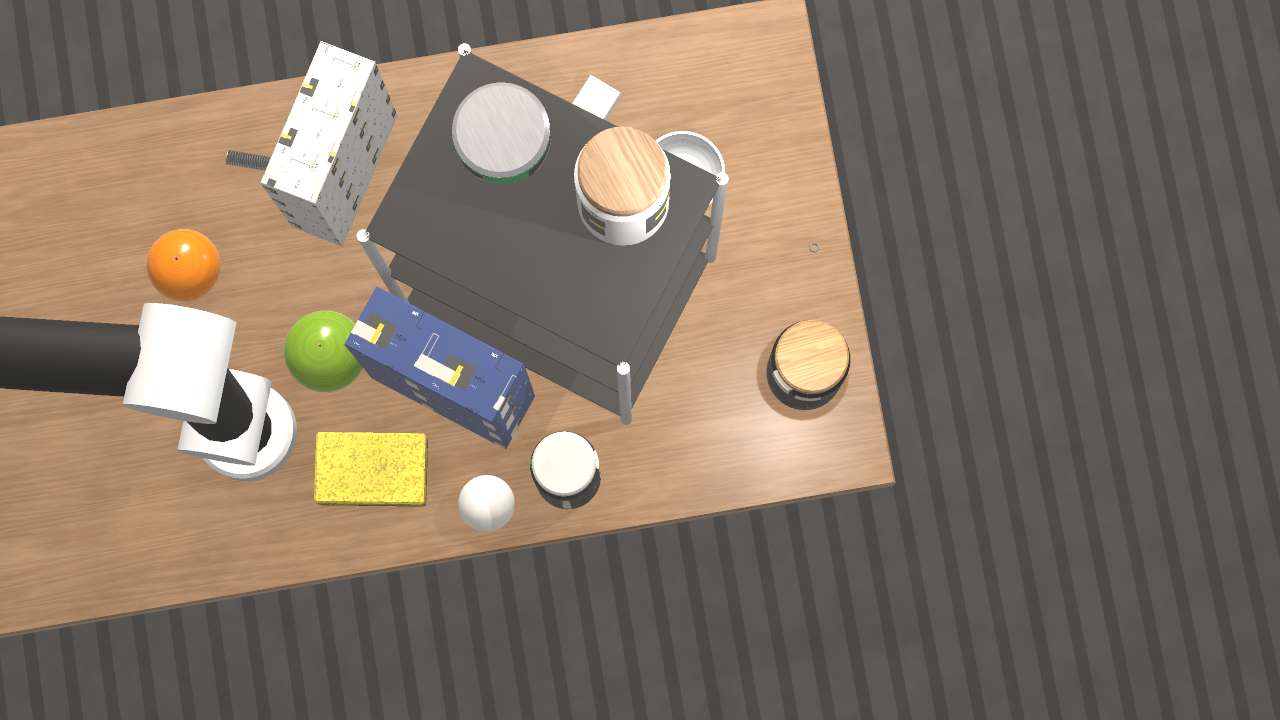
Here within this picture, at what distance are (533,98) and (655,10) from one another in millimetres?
1116

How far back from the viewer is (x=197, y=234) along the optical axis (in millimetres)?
2325

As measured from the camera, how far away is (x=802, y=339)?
7.352 feet

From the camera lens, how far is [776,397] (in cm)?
234.2

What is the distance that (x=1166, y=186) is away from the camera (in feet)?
9.98

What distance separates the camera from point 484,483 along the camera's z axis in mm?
2286

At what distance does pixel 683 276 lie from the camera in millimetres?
2185

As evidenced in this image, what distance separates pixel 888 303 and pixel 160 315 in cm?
139.6

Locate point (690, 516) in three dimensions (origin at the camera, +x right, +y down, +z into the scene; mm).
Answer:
(51, 159, 2331)

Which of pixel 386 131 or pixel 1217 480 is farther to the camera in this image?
pixel 1217 480

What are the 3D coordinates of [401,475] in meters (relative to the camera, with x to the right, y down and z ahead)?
(-0.240, 0.116, 2.309)

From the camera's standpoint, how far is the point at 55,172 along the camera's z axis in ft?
7.83

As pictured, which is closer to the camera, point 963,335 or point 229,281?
point 229,281

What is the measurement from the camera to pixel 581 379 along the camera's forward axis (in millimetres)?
2346

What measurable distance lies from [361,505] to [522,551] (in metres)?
0.66

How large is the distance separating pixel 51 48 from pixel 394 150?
2.922ft

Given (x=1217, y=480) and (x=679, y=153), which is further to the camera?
(x=1217, y=480)
